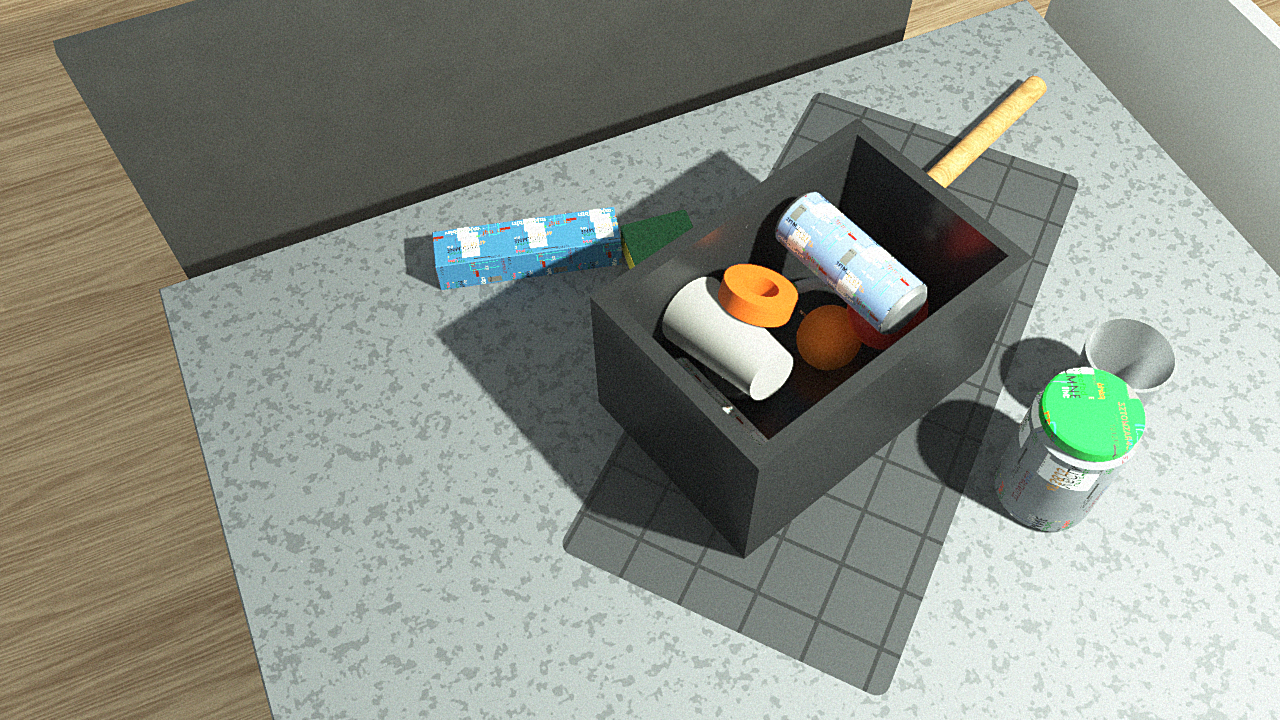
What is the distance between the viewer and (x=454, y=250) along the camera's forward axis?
1.10 meters

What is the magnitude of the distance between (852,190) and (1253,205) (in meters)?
0.46

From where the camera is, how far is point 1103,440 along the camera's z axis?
0.87 metres

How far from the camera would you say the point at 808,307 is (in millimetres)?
1108

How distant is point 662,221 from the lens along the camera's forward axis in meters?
1.13

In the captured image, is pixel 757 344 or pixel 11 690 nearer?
pixel 757 344

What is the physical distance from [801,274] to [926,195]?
0.19 meters

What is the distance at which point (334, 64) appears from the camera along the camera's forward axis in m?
1.27

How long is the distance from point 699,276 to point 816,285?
10.5 centimetres

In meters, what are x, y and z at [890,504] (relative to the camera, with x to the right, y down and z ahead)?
(0.219, 0.126, 1.001)

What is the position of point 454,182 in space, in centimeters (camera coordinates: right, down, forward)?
(-24.3, -23.3, 150.2)

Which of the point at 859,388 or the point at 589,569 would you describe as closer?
the point at 859,388

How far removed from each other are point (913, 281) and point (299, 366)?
0.57 m

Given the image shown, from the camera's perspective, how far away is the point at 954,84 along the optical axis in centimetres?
126.8

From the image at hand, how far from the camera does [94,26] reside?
2.41m

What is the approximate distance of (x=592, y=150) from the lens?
1.22 metres

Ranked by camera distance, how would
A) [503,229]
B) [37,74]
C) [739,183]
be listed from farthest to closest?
[37,74], [739,183], [503,229]

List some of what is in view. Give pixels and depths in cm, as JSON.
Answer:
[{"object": "cup", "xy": [725, 340], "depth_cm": 94.6}, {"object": "jar", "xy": [1069, 448], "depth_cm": 87.4}]
